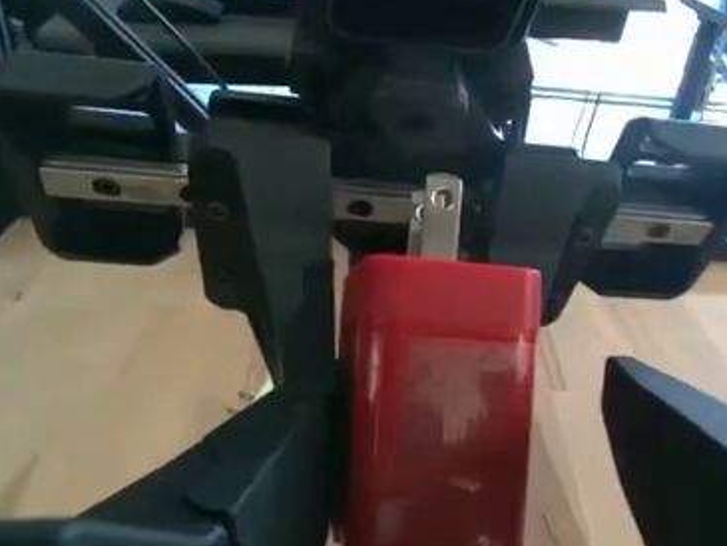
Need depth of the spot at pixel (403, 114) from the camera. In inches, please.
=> approx. 6.3 in
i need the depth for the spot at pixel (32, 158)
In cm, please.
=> approx. 15.5 cm
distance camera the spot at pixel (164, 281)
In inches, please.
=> approx. 19.1 in
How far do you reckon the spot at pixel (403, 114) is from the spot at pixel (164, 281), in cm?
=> approx. 36.1 cm
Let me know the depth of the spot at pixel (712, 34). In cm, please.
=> approx. 231.0 cm
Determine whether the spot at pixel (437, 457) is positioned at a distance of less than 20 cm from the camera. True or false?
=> true
